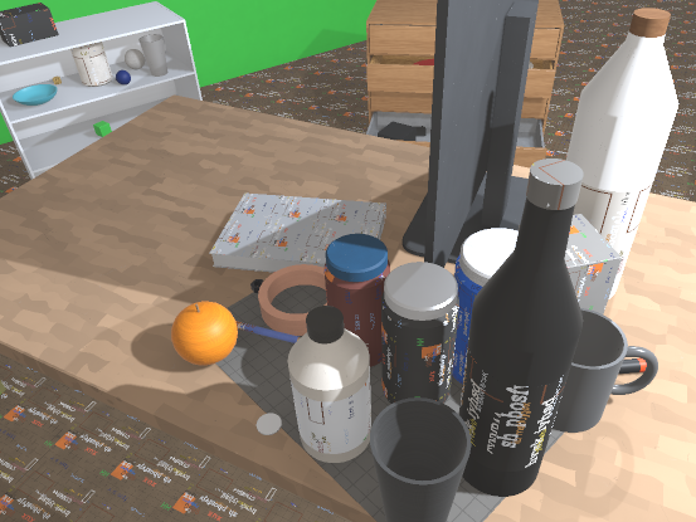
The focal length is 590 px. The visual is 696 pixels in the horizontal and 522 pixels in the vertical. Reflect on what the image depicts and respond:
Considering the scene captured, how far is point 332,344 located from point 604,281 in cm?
28.2

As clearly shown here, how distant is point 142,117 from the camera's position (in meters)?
1.12

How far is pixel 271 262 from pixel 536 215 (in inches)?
17.52

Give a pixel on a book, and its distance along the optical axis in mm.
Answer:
(291, 230), 783 mm

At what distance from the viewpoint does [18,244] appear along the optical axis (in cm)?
82.6

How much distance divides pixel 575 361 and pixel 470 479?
170 millimetres

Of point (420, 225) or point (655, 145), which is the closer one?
point (655, 145)

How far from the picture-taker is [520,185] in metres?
0.87

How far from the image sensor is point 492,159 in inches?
28.83

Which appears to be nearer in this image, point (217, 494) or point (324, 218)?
point (324, 218)

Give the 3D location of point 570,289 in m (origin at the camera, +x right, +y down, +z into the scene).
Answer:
(0.147, 0.019, 0.389)

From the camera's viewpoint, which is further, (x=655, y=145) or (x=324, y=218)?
(x=324, y=218)

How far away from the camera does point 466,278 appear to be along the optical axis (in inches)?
20.61

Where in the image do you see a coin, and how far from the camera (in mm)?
(268,424), 574 mm

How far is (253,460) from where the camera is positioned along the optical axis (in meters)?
0.55

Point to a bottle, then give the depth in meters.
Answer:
[522,340], 0.389 meters

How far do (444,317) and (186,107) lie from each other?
826 mm

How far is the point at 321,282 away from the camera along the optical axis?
0.72m

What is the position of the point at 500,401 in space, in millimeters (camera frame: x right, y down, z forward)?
(111, 103, 430)

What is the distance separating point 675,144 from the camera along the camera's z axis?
7.975 feet
